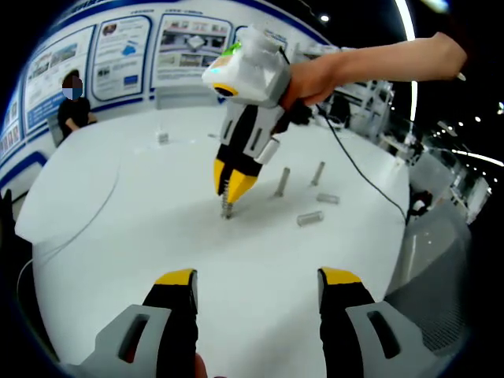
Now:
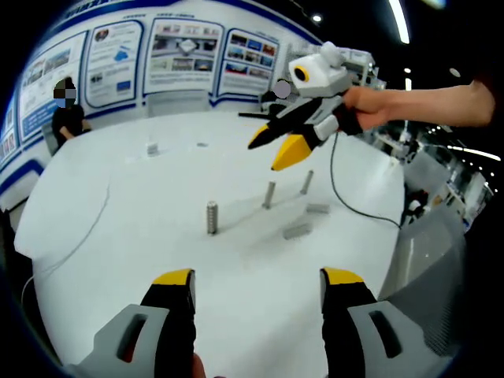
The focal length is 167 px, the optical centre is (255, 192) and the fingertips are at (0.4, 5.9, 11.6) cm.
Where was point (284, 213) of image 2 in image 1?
[297, 201]
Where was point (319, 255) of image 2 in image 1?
[331, 244]
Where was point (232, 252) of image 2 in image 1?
[241, 241]
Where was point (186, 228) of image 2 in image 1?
[194, 217]
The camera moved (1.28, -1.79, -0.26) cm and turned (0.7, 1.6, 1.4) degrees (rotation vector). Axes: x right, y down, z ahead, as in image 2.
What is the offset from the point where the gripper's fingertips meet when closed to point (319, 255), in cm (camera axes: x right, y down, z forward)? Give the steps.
Match in image 1: (331, 244)
Lens distortion: too large to triangulate
Depth by eye ~ 24.3 cm
Right of the camera ~ 10.4 cm
Down from the camera ~ 10.1 cm
From the fingertips = (right, down, depth) - fingertips = (10.4, 10.1, 24.3) - (0.4, 5.9, 11.6) = (10.0, 4.2, 12.7) cm
Is that point where the fingertips would close? no
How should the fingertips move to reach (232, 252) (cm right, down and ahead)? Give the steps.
Match in image 1: (241, 241)
Lens distortion: too large to triangulate
Depth by eye ~ 22.6 cm
Right of the camera ~ -3.2 cm
Down from the camera ~ 8.5 cm
From the fingertips = (right, down, depth) - fingertips = (-3.2, 8.5, 22.6) - (0.4, 5.9, 11.6) = (-3.6, 2.6, 11.0) cm
Is that point where the fingertips would close? no
